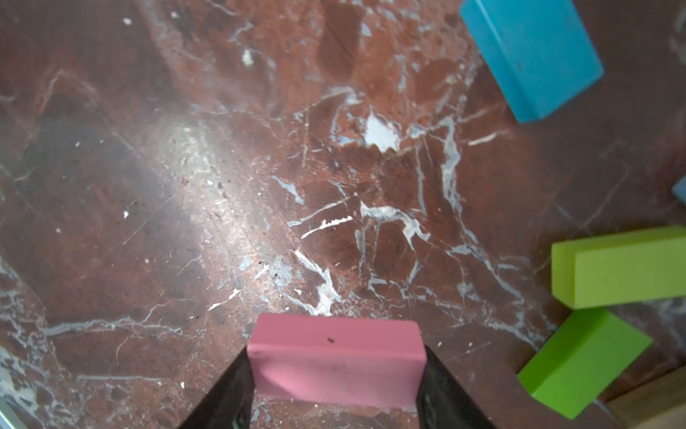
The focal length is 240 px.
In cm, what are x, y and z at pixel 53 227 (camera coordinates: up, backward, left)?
(-0.8, -14.8, 18.5)

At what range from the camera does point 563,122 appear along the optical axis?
0.13m

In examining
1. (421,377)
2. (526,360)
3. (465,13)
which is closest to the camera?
(421,377)

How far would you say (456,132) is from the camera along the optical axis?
0.13 metres

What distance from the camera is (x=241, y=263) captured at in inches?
5.84

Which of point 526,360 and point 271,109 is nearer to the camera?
point 271,109

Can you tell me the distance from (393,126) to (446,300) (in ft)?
0.33

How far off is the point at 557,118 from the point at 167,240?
0.738ft

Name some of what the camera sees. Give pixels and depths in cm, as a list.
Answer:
- pink block (333, 335): 8.5 cm

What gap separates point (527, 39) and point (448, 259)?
0.10 m

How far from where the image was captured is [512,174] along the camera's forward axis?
0.13 m

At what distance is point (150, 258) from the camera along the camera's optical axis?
15.0cm

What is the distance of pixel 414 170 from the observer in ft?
0.44

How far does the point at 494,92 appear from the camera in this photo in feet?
0.41

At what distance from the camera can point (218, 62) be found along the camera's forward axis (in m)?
0.12

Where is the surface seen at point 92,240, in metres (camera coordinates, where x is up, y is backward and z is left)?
(-0.016, -0.149, 0.160)

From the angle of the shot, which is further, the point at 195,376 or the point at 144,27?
the point at 195,376

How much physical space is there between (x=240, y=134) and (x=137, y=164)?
0.07 m
